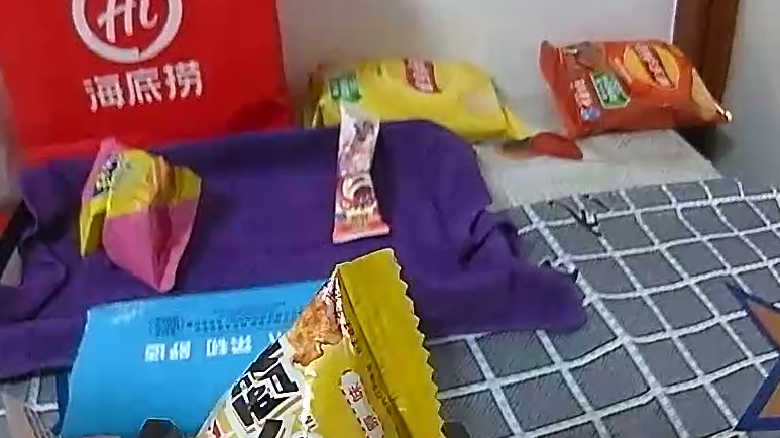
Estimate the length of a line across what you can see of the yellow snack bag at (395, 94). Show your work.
Actual size ≈ 17.1 cm
Edges: (308, 87), (503, 104)
Size in the image = √((503 − 308)² + (104 − 87)²) = 196 px
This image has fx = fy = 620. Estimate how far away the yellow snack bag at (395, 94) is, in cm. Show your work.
Distance from the camera = focal length × actual size ÷ size in the image = 620 × 17.1 ÷ 196 = 54.1 cm
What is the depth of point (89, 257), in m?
0.396
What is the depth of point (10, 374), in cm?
33.4
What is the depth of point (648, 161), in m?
0.488
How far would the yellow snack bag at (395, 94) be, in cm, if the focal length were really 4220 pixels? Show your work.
Distance from the camera = focal length × actual size ÷ size in the image = 4220 × 17.1 ÷ 196 = 368.2 cm
